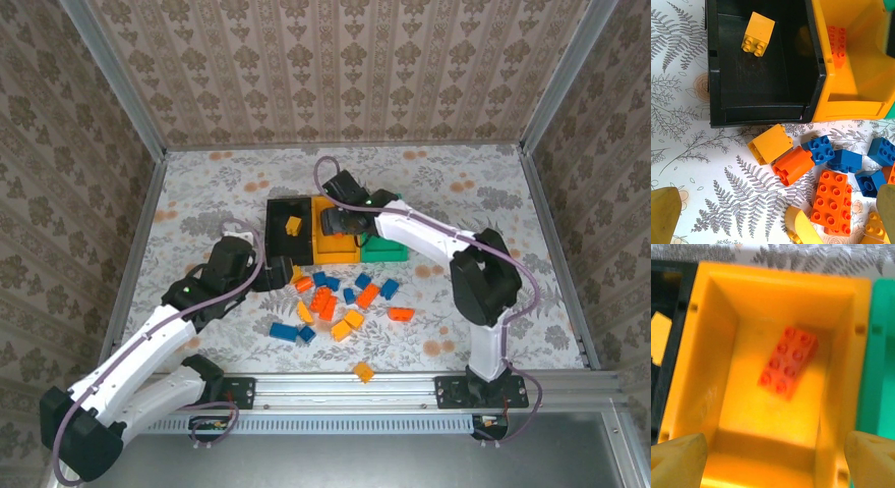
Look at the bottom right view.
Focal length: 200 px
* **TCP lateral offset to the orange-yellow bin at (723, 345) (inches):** left by 1.8
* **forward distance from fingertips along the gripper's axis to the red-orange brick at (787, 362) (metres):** 0.094
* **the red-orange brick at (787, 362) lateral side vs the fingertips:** right
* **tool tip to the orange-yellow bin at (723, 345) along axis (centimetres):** 10.4
